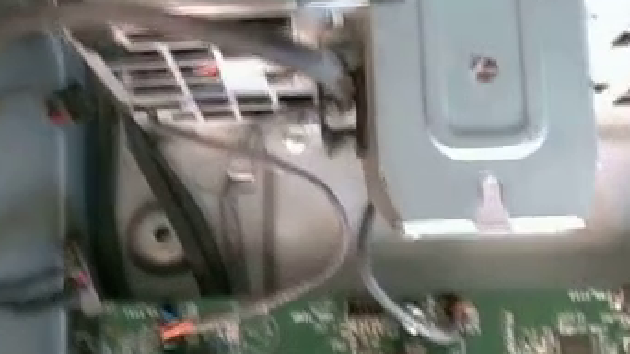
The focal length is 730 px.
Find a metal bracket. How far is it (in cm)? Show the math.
Position in the image: (483, 111)
Endpoints: (369, 41), (586, 41)
Span in pixels = 586 − 369 = 217 px
Actual span ≈ 4.8 cm
Depth = focal length × actual span ÷ span in pixels = 730 × 4.8 ÷ 217 = 16.1 cm
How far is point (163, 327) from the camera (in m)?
0.231
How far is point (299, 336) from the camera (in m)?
0.234
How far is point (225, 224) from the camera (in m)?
0.252
